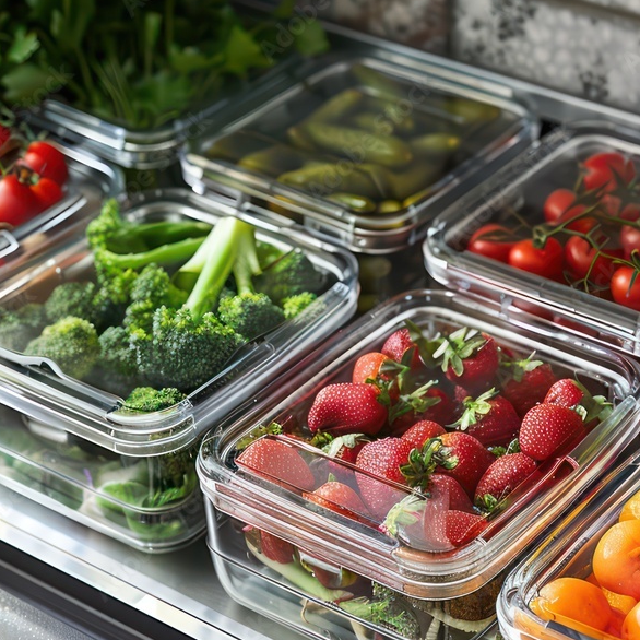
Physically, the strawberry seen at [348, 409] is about 3.7 centimeters in length.
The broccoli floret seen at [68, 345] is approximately 3.3 centimeters in width.
